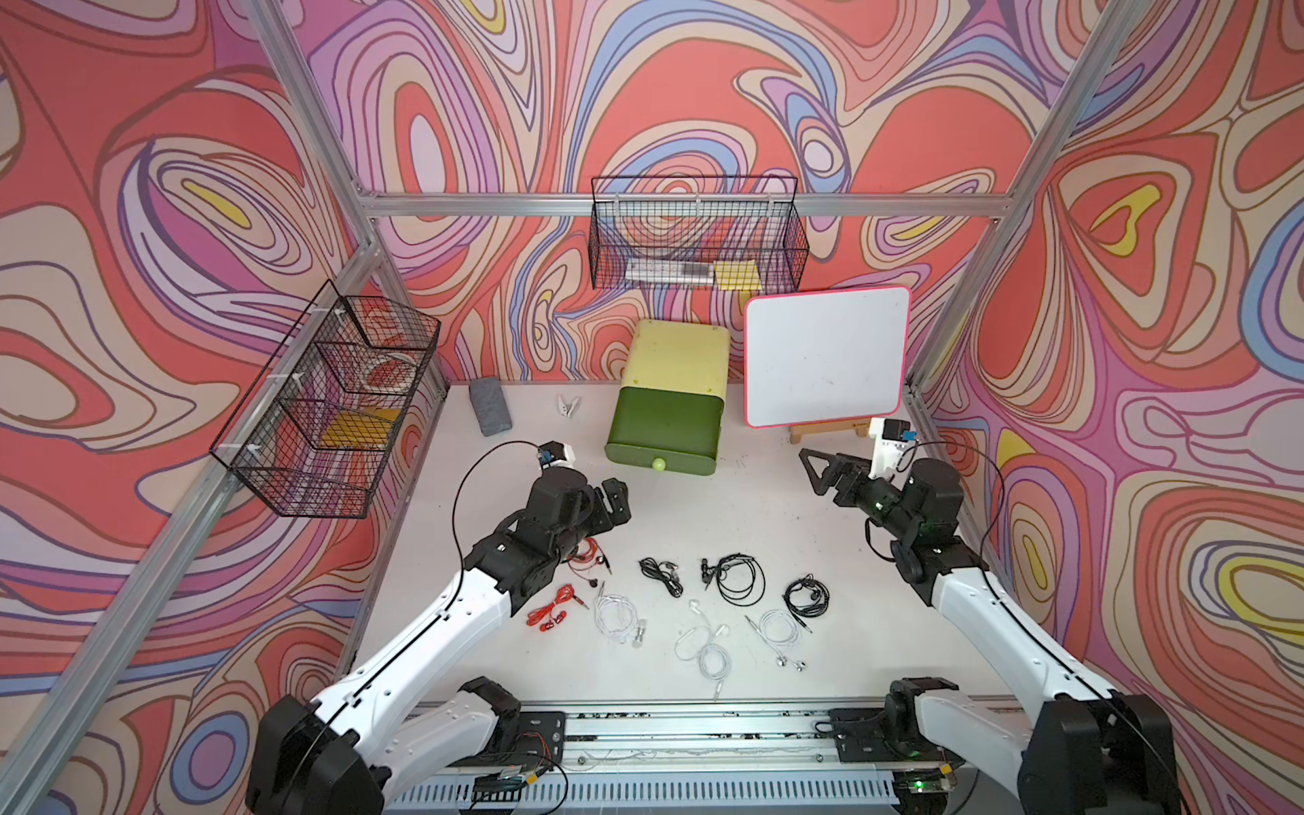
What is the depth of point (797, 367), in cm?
103.3
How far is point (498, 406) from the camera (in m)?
1.15
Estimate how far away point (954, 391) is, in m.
1.11
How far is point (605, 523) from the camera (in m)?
0.71
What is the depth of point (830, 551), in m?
0.95
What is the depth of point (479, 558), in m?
0.55
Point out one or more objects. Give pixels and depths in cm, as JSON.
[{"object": "red earphones bundled", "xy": [566, 592], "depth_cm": 88.4}, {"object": "green top drawer", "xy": [668, 429], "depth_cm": 94.0}, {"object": "grey felt eraser block", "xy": [487, 394], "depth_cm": 116.6}, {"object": "pink framed whiteboard", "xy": [820, 356], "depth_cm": 102.7}, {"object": "white plastic clip", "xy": [564, 410], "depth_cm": 114.2}, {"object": "yellow pink drawer cabinet", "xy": [667, 354], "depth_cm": 97.3}]
